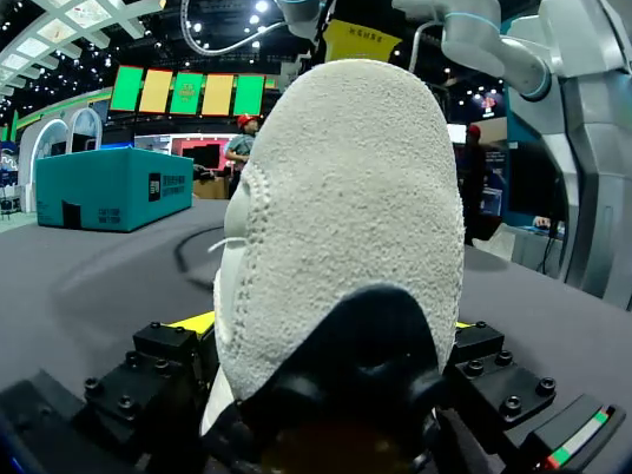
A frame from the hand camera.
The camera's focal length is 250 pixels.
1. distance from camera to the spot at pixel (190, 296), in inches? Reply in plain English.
Seen from the camera, the spot at pixel (190, 296) lies at a depth of 7.1 in.
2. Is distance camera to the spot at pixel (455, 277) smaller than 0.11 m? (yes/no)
Yes
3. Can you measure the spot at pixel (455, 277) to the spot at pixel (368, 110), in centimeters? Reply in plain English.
The distance of the spot at pixel (455, 277) from the spot at pixel (368, 110) is about 5.0 cm.
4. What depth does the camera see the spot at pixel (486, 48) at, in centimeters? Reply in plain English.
The spot at pixel (486, 48) sits 29.1 cm from the camera.
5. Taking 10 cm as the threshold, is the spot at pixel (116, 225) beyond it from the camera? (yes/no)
Yes
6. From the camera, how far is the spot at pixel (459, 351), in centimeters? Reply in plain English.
Relative to the camera, the spot at pixel (459, 351) sits at a depth of 6.3 cm.
